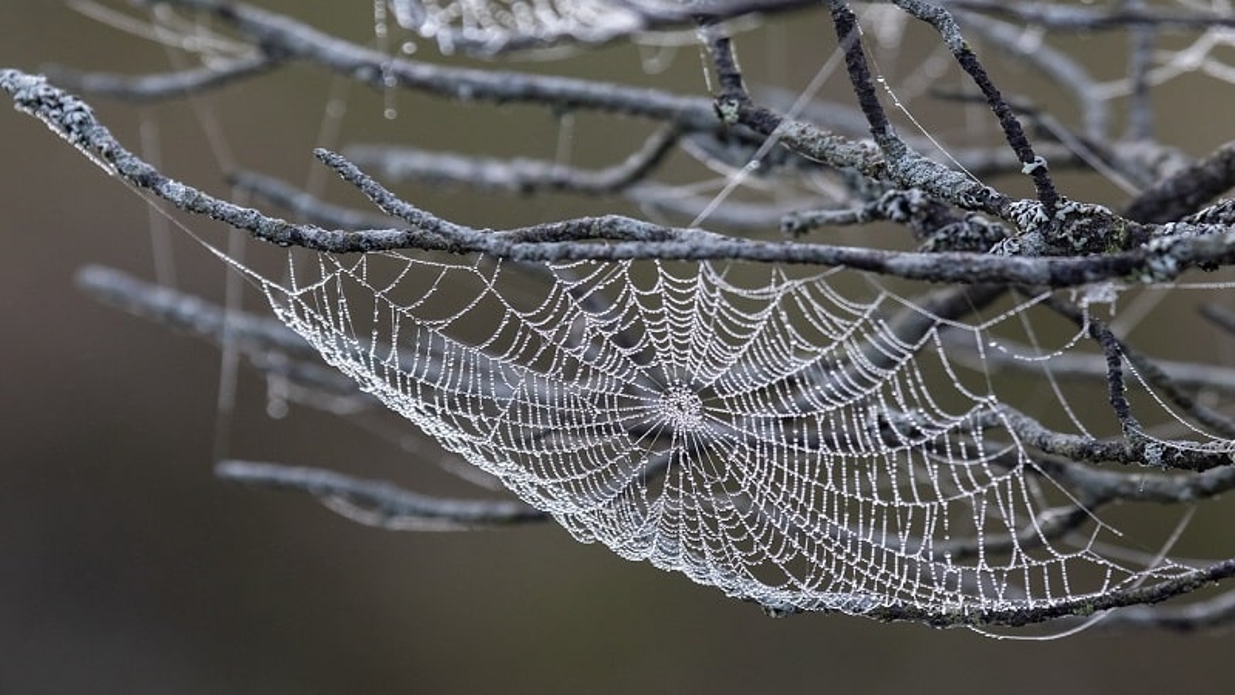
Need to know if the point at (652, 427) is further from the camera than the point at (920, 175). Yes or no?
yes
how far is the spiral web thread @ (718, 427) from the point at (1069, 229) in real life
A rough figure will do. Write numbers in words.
fifteen centimetres
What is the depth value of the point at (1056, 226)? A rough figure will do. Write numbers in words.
thirty-six centimetres
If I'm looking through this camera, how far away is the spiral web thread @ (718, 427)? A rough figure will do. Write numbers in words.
forty-nine centimetres
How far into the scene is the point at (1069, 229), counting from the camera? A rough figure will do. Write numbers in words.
thirty-six centimetres
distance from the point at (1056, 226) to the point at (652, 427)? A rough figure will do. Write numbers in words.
sixteen centimetres
